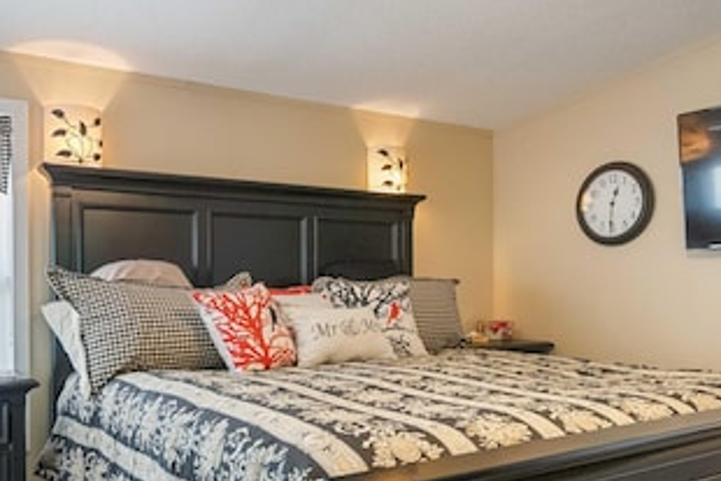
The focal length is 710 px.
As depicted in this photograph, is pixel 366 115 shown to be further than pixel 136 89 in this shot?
Yes

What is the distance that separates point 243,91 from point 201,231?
84 centimetres

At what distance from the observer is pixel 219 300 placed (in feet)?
9.48

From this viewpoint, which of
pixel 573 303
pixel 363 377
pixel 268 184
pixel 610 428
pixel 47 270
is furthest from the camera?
pixel 573 303

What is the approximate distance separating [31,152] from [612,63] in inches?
121

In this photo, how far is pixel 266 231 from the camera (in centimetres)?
380

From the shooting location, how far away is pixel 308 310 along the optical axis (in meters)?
3.04

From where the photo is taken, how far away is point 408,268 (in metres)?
4.36

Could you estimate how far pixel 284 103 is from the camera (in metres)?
4.08

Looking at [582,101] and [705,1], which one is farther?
[582,101]

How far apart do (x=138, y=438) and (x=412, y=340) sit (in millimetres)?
1502

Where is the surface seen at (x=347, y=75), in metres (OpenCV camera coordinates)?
(-0.09, -0.85, 3.89)

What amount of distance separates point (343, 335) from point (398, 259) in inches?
55.3

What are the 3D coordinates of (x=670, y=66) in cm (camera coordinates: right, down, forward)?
(165, -91, 418)

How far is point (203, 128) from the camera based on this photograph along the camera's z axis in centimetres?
376

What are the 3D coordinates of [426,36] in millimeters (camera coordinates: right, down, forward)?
(297, -954, 3577)

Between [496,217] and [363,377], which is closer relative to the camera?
[363,377]

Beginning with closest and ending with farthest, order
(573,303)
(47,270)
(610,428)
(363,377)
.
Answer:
1. (610,428)
2. (363,377)
3. (47,270)
4. (573,303)

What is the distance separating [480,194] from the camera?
499 cm

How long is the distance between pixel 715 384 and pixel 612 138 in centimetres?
236

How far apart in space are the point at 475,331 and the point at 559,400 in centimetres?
283

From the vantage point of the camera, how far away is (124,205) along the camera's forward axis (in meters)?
3.36

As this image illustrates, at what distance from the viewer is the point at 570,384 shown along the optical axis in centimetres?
231
